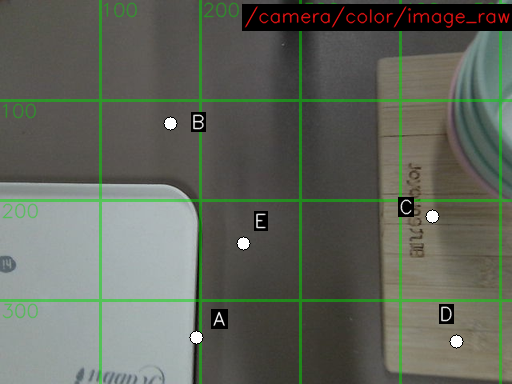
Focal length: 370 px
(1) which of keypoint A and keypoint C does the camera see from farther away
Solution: keypoint A
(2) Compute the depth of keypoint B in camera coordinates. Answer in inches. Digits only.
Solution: 13.3
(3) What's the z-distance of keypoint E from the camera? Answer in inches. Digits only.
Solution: 12.5
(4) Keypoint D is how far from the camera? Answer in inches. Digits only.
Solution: 10.4
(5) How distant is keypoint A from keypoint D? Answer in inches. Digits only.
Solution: 8.0
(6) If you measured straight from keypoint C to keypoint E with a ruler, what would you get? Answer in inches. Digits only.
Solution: 5.9
